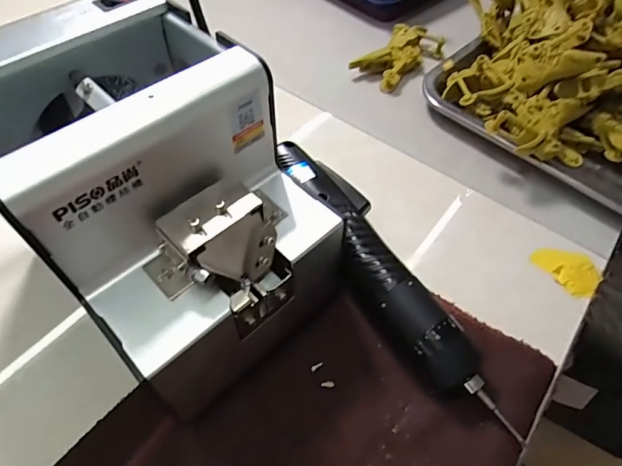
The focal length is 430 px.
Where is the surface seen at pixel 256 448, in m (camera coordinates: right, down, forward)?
(-0.030, 0.117, 0.233)

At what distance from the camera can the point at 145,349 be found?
0.189 m

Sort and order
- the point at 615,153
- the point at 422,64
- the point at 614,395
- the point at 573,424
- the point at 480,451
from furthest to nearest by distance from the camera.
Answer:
the point at 573,424
the point at 614,395
the point at 422,64
the point at 615,153
the point at 480,451

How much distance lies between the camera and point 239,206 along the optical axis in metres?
0.206

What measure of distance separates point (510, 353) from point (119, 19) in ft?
0.952

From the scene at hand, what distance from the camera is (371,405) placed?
247 mm

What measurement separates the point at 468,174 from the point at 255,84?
0.753ft

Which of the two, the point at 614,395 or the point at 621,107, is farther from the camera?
the point at 614,395

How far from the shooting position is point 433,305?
0.260 meters

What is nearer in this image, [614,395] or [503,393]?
[503,393]

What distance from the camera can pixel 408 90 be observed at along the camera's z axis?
42.7 cm

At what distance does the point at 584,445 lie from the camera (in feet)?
2.909

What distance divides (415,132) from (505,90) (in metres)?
0.081

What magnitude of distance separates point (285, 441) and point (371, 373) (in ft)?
0.204

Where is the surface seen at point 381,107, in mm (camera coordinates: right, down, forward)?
(68, -122, 418)

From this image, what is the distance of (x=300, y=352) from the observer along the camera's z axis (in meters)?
0.264

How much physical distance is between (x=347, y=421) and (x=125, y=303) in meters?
0.136

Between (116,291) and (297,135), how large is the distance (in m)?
0.250

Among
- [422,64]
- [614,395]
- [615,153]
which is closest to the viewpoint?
[615,153]

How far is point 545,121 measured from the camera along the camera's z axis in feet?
1.101

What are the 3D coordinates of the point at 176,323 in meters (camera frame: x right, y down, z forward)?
(-0.061, 0.041, 0.195)

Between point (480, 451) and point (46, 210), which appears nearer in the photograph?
point (46, 210)

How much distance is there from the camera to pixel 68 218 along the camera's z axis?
0.561 ft
